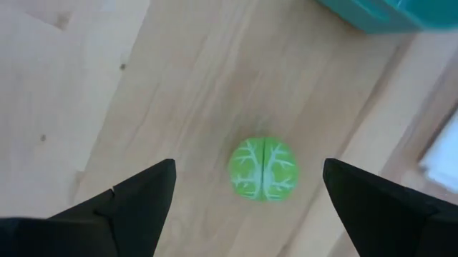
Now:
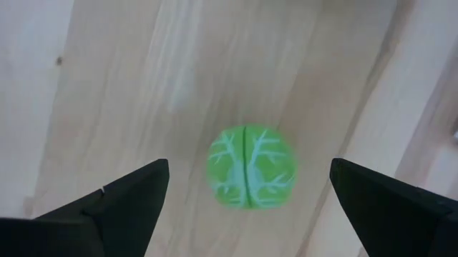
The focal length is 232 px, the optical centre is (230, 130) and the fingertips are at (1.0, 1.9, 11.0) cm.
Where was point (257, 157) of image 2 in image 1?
[272, 163]
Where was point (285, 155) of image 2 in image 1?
[292, 164]
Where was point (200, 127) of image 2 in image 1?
[225, 133]
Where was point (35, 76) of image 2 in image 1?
[101, 76]
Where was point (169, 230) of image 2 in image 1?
[189, 211]
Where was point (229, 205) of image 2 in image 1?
[244, 196]
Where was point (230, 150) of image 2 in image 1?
[252, 156]
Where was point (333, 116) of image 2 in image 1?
[330, 134]
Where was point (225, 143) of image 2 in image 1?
[249, 149]
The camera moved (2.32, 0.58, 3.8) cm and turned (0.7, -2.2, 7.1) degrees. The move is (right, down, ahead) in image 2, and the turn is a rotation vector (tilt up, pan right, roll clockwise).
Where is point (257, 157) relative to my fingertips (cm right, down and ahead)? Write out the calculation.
Same point in image 1: (272, 163)
Lens distortion: small
Without the rotation = (272, 163) rotated by (-0.7, 2.2, -7.1) degrees = (285, 160)
Parallax in x = 285 − 257 = 28 px
Pixels from centre = 285 − 230 = 55 px
Depth = (focal length × move right − pixels from centre × move ahead) / parallax = (232 × 2.32 − 55 × 3.8) / 28 = (538.24 − 209) / 28 = 329.24 / 28 = 11.8 cm
Right of the camera = (x − centre x) × depth / focal length = (257 − 230) × 11.8 / 232 = 1.4 cm
Down from the camera = (y − centre y) × depth / focal length = (157 − 130) × 11.8 / 232 = 1.4 cm
Offset = (right, down, depth) − fingertips = (1.4, 1.4, 11.8) − (1.0, 1.9, 11.0) = (0.4, -0.5, 0.8) cm
If I closed now, would that point be between the fingertips? maybe
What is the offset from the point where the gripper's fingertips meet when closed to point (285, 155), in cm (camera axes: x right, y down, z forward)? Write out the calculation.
Same point in image 1: (292, 164)
Lens distortion: small
Without the rotation = (292, 164) rotated by (-0.7, 2.2, -7.1) degrees = (306, 159)
Parallax in x = 306 − 285 = 21 px
Pixels from centre = 306 − 230 = 76 px
Depth = (focal length × move right − pixels from centre × move ahead) / parallax = (232 × 2.32 − 76 × 3.8) / 21 = (538.24 − 288.8) / 21 = 249.44 / 21 = 11.9 cm
Right of the camera = (x − centre x) × depth / focal length = (285 − 230) × 11.9 / 232 = 2.8 cm
Down from the camera = (y − centre y) × depth / focal length = (155 − 130) × 11.9 / 232 = 1.3 cm
Offset = (right, down, depth) − fingertips = (2.8, 1.3, 11.9) − (1.0, 1.9, 11.0) = (1.8, -0.6, 0.9) cm
If I closed now, would that point be between the fingertips? maybe
